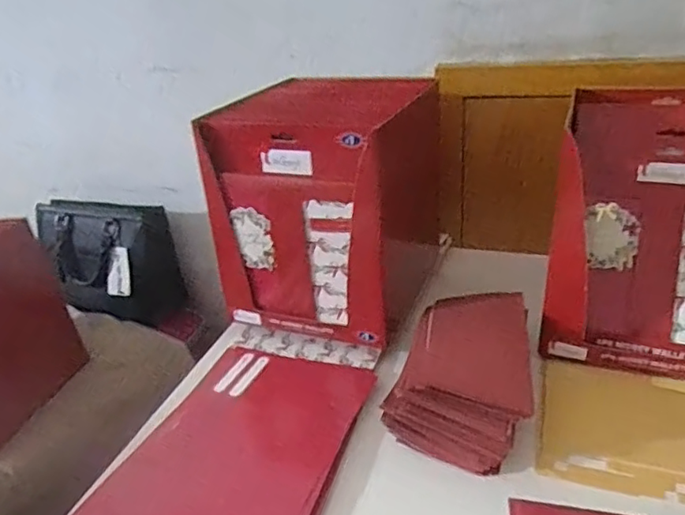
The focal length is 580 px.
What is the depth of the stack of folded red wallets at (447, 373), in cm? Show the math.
Opposite edges: (476, 293), (476, 474)
True span ≈ 17.4 cm
Span in the image = 474 − 293 = 181 px
Distance = focal length × true span ÷ span in the image = 580 × 17.4 ÷ 181 = 55.8 cm
